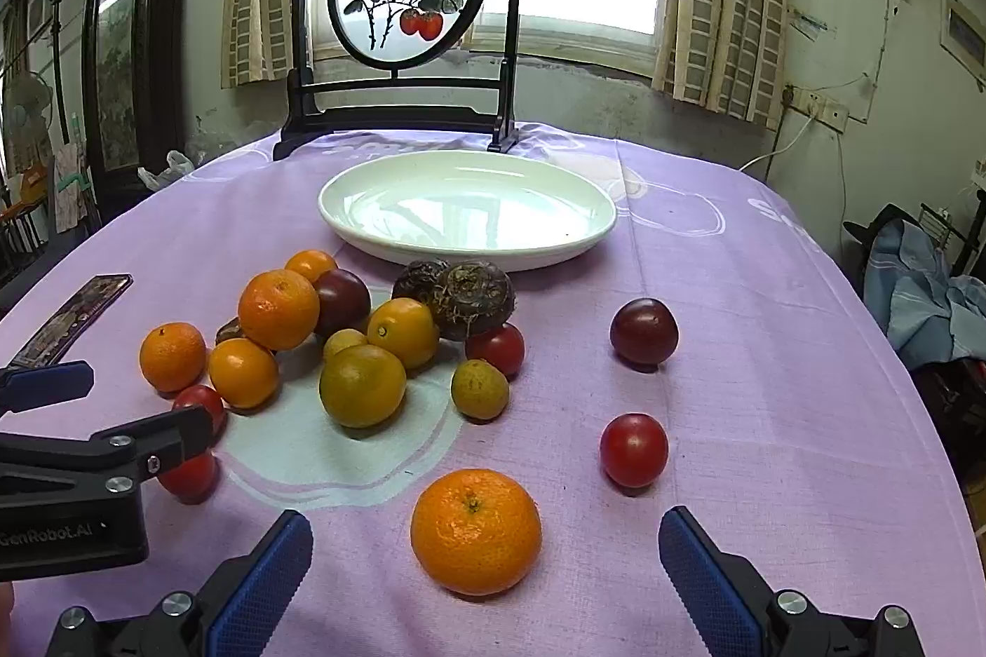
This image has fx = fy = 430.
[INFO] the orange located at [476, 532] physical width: 4.4 cm.
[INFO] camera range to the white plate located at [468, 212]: 37.3 cm.
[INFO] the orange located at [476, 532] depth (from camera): 13.1 cm.
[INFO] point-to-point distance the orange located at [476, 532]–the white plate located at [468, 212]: 31.9 cm.
